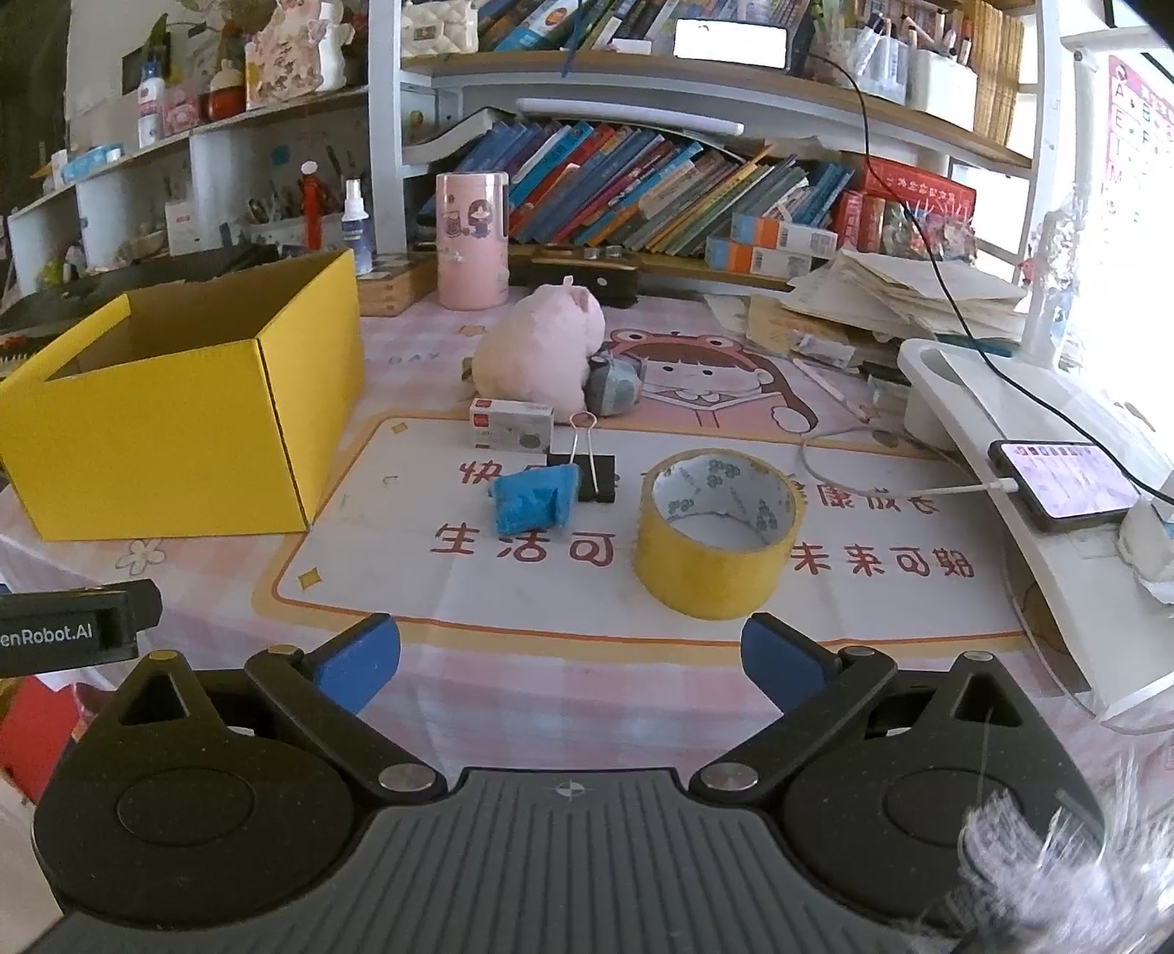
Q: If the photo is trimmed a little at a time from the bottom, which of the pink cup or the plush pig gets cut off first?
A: the plush pig
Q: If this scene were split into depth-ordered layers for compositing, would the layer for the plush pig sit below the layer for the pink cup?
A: no
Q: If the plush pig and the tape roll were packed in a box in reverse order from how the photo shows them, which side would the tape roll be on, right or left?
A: left
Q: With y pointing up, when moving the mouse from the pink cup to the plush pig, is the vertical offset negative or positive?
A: negative
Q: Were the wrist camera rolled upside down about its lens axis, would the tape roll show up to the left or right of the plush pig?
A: left
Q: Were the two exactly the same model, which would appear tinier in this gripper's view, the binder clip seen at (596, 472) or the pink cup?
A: the pink cup
